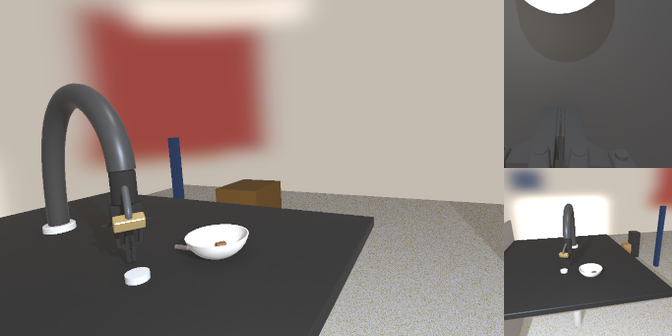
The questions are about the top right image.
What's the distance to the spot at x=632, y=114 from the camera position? approximately 119 millimeters
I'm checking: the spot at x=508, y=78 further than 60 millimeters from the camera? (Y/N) Y
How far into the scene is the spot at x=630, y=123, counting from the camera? approximately 121 millimeters
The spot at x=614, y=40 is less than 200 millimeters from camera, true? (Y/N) Y
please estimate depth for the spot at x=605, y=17 approximately 97 millimeters
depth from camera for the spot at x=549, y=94 approximately 108 millimeters
